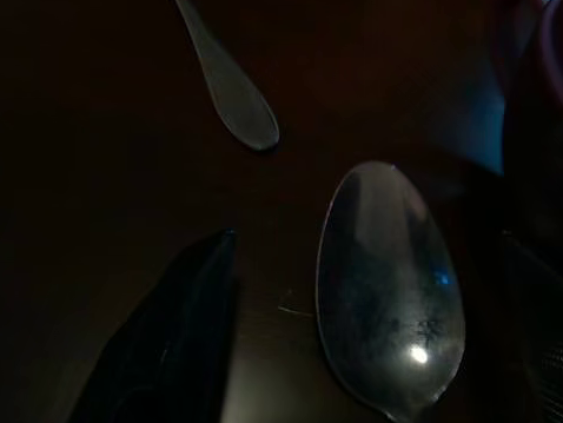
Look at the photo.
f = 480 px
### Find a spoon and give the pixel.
[386, 285]

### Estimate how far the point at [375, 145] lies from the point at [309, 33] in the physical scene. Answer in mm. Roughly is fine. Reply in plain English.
The distance of the point at [309, 33] from the point at [375, 145] is about 57 mm.

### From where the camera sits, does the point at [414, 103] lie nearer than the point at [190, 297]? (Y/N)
N.

